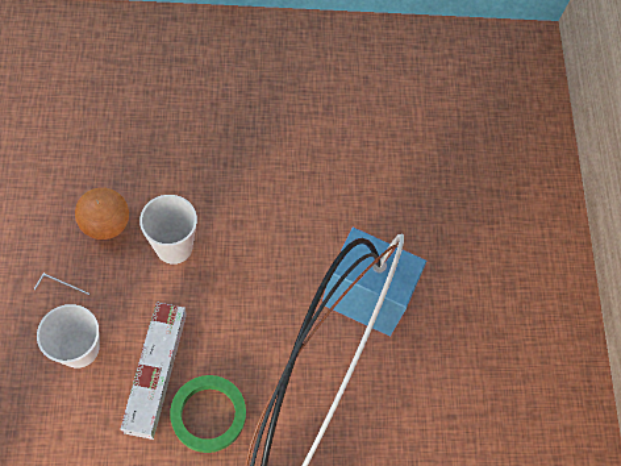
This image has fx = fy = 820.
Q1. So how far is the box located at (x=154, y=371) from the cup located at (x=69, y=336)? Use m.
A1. Straight line: 0.15 m.

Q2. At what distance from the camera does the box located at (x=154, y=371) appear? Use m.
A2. 1.16 m.

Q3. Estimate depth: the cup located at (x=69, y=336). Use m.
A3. The depth is 1.21 m.

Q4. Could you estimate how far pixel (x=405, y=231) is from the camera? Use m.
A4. Approximately 1.32 m.

